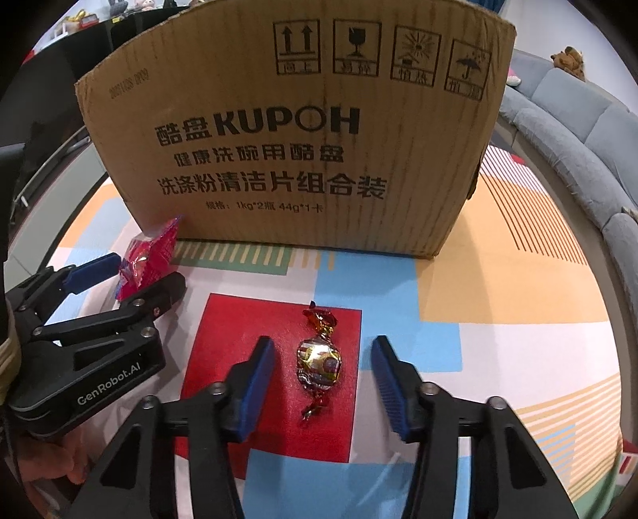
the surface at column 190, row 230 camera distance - 15.6cm.
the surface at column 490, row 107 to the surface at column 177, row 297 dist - 19.4cm.
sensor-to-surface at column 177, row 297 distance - 13.6cm.
